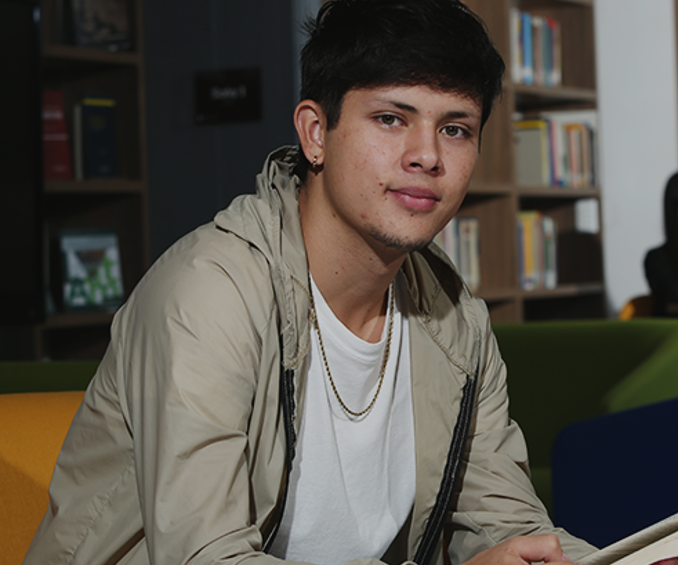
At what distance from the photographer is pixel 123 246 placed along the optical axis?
3.74 meters

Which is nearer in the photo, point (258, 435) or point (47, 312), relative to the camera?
point (258, 435)

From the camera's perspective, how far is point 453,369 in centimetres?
138

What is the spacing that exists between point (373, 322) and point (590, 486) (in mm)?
830

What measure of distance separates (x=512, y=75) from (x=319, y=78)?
3774 millimetres

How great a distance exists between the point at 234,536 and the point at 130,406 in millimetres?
191

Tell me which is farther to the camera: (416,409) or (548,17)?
(548,17)

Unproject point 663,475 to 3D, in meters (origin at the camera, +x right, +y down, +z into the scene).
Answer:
(0.57, 0.34, 1.93)

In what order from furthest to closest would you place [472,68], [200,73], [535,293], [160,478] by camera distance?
[535,293] → [200,73] → [472,68] → [160,478]

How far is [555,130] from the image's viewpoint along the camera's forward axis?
16.9 ft

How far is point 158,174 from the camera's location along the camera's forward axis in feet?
11.4

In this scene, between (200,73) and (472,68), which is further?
(200,73)

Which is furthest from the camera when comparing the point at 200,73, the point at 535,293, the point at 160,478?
the point at 535,293

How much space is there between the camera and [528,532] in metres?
1.34

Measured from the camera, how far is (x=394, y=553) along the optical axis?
1380mm

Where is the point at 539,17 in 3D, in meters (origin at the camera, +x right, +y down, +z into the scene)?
(0.96, -1.27, 5.25)

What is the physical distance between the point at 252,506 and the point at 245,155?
2.18 meters

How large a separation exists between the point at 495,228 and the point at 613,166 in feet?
3.55

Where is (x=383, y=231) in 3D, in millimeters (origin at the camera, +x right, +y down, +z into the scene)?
(51, -59, 1272)

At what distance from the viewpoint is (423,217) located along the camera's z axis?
127 centimetres

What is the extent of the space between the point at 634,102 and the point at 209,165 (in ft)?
9.59

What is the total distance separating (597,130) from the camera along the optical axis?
5.38 metres

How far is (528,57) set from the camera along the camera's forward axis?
5021mm
